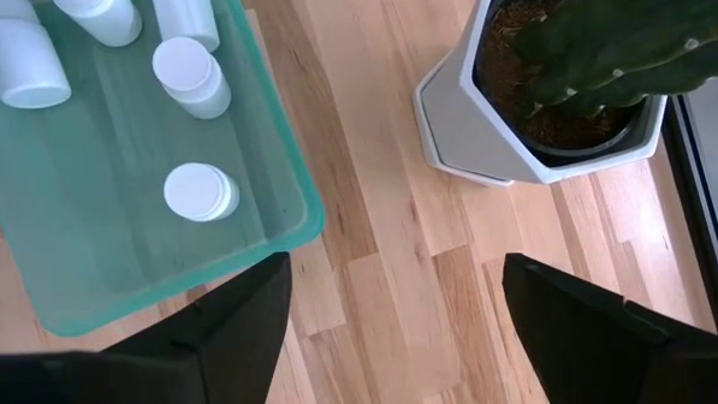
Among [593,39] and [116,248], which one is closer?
[593,39]

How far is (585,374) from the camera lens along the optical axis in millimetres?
73

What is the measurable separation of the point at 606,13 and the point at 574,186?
0.240 metres

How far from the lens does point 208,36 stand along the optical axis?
11.58 inches

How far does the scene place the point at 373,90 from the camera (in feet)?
1.133

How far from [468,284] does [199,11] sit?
0.315 m

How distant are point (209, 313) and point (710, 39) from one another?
0.187 m

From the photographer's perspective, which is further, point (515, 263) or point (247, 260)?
point (247, 260)

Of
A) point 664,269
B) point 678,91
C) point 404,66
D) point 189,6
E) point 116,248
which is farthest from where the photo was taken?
point 664,269

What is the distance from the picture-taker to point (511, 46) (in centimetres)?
23.8

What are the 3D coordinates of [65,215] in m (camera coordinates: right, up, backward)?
(-0.226, -0.011, -0.303)

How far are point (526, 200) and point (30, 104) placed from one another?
0.411 metres

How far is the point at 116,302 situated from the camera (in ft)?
1.007

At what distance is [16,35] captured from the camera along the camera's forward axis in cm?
26.7

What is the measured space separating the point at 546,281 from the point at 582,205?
344mm

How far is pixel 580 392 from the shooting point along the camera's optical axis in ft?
0.244

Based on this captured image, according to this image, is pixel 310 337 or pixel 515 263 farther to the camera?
pixel 310 337

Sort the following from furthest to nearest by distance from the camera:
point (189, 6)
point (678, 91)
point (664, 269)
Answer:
point (664, 269) > point (189, 6) > point (678, 91)

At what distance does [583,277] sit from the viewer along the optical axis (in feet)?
1.233

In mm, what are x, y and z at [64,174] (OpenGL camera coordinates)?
(-227, 21, -304)

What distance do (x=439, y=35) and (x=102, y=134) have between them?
29.7cm

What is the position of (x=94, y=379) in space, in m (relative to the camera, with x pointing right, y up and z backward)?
(-0.026, -0.018, -0.039)

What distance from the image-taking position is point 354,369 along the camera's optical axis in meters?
0.337
